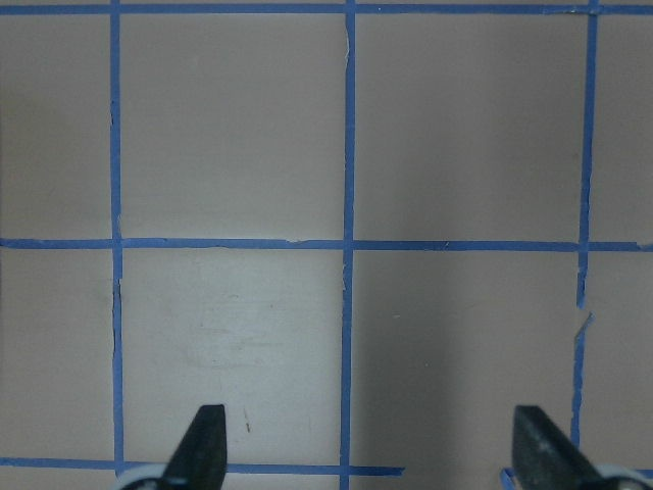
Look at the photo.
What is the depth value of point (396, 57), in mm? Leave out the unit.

480

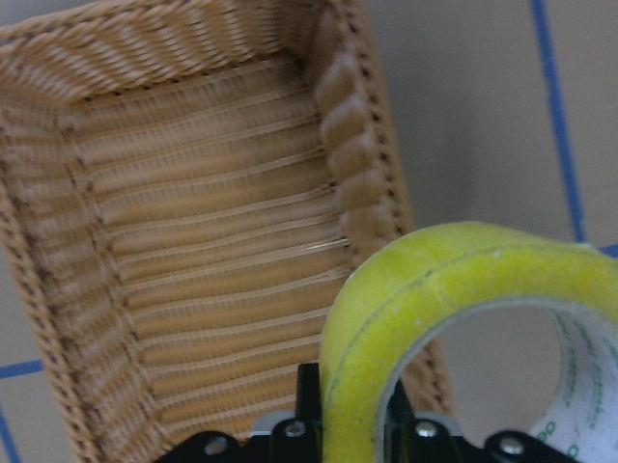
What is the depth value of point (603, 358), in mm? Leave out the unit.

153

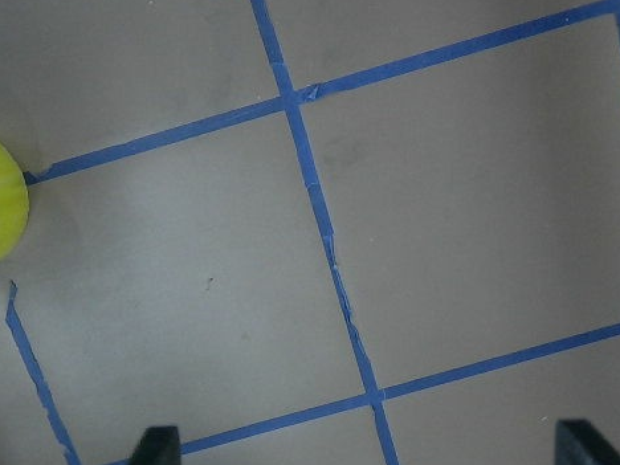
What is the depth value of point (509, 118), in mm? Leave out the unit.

436

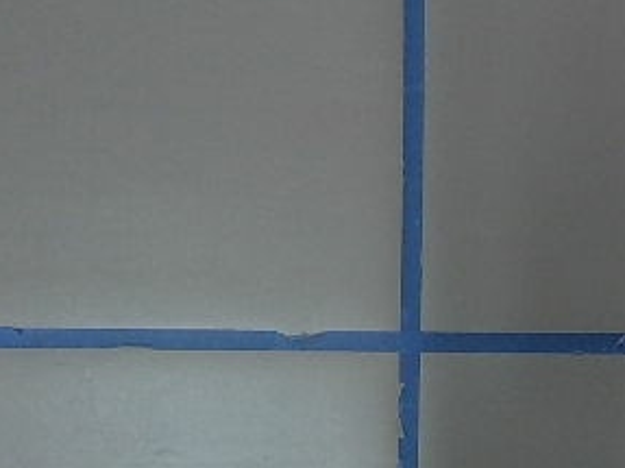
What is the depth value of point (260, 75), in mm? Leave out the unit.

498

